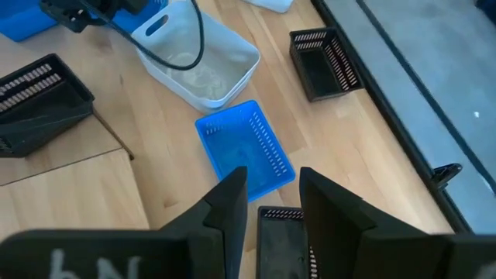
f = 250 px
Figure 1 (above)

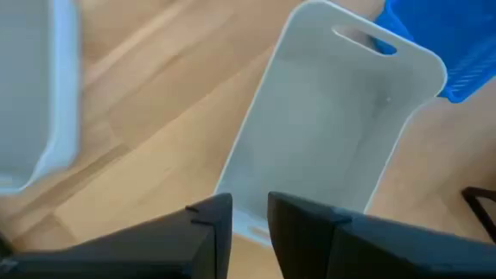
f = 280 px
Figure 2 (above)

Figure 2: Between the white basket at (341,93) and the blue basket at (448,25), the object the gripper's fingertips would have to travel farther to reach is the blue basket.
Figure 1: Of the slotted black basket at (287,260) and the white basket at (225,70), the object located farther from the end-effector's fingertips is the white basket.
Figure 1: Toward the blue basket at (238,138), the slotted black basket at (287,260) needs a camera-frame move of 8 cm left, 20 cm up and 6 cm forward.
